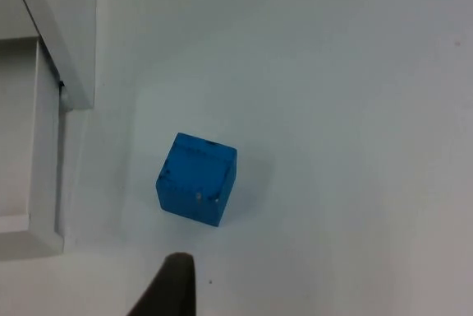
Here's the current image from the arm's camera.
Q: how wide the small blue cube block is in millimetres? Roughly is fine.
A: 61 mm
Q: What is the depth value of the small blue cube block in millimetres? Roughly is fine.
A: 376 mm
Q: Can you tell me whether the grey cabinet or the white table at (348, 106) is closer to the camera?
A: the grey cabinet
Q: Length of the straight line joining the white table and the small blue cube block at (196, 178) in millimetres? Roughly is fine.
A: 179 mm
